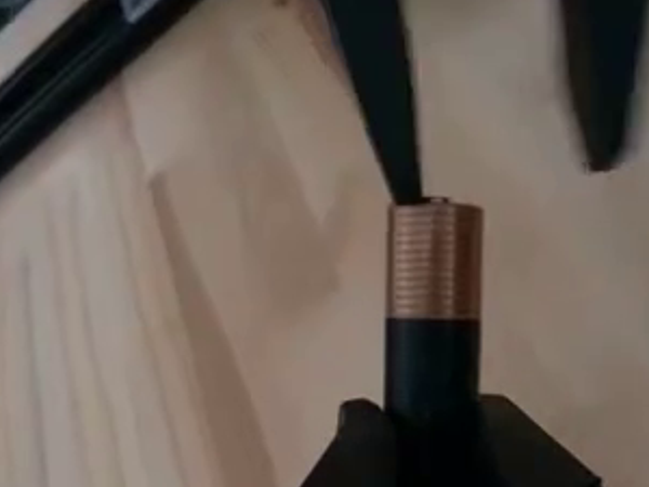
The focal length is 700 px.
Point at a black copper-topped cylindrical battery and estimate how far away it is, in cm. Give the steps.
Position in the image: (435, 226)
Opposite edges: (385, 370), (476, 371)
Apparent span = sqrt((476 - 385)^2 + (371 - 370)^2) = 91 px
True span ≈ 1.3 cm
Depth = focal length * true span / apparent span = 700 * 1.3 / 91 = 10.0 cm
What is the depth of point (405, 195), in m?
0.101
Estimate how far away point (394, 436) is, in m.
0.094
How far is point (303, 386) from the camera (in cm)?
32.4
